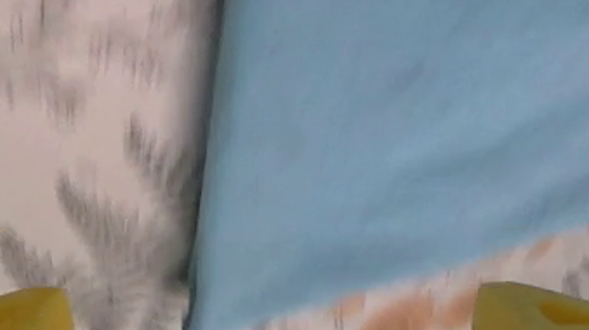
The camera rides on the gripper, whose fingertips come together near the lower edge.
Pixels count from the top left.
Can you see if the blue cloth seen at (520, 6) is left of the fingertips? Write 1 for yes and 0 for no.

0

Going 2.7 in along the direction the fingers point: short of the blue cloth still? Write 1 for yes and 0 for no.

1

